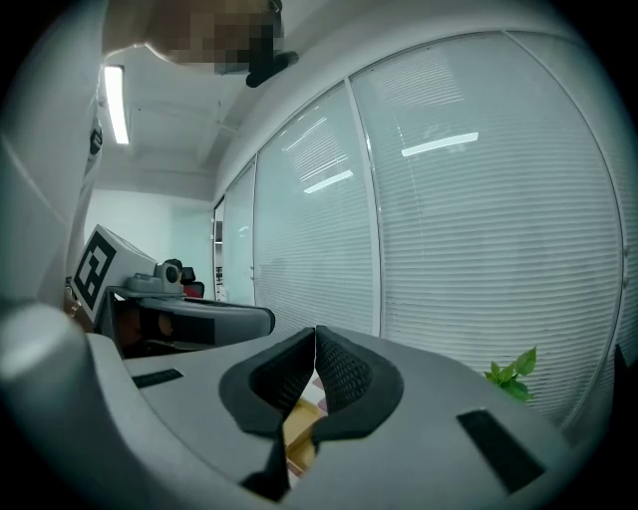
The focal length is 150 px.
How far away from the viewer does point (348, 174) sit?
68.7 cm

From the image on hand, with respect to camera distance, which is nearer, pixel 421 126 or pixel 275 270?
pixel 421 126

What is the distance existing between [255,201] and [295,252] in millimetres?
784

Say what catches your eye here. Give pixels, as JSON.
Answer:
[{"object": "tan container", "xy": [296, 425]}]

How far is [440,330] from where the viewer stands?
0.40 meters

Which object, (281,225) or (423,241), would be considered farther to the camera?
(281,225)

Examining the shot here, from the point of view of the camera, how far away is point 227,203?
2.05 meters

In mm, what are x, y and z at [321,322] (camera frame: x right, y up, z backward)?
(16, -380, -763)

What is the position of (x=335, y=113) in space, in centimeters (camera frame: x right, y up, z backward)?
(10.7, 87.3, -74.5)

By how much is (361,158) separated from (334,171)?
0.16m

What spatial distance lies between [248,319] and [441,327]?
1.960 feet

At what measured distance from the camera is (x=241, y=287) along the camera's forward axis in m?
1.48

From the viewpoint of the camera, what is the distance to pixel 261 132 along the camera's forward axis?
1.38 m

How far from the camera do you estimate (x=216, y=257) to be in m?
2.68

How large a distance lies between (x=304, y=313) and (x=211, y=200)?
3.30 m

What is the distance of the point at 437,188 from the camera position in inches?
16.99

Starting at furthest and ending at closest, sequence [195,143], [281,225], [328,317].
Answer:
[195,143], [281,225], [328,317]

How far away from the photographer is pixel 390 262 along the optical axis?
21.76 inches
